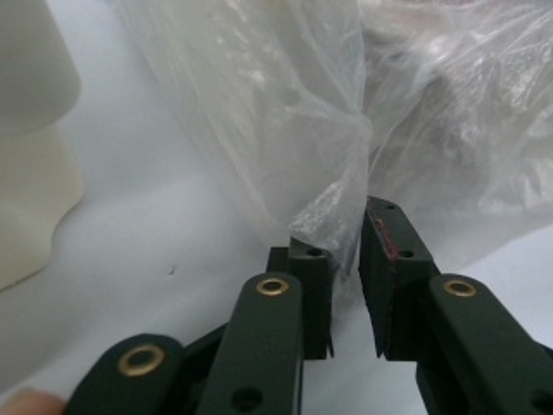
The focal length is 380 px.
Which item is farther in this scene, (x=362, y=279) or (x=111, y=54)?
(x=111, y=54)

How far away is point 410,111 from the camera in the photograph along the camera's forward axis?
134mm

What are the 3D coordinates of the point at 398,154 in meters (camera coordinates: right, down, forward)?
(0.042, -0.018, 0.125)

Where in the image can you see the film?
(287, 111)

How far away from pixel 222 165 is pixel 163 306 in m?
0.042

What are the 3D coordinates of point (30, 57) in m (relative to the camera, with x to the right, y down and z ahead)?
(-0.032, -0.020, 0.052)

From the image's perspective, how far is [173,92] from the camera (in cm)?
12.1

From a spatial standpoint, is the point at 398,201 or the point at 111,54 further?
the point at 111,54

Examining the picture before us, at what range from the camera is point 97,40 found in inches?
5.82

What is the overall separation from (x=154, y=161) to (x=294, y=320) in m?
0.083

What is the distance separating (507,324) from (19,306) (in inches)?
4.31

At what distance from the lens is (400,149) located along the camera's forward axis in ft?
0.415

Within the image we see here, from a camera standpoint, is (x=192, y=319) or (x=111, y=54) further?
(x=111, y=54)

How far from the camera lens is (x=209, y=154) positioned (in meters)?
0.111

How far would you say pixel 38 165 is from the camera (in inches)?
3.44

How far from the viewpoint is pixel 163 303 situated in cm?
10.4

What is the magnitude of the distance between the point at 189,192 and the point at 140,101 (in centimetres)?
3.6

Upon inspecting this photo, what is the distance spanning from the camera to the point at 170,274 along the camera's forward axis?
0.108 metres
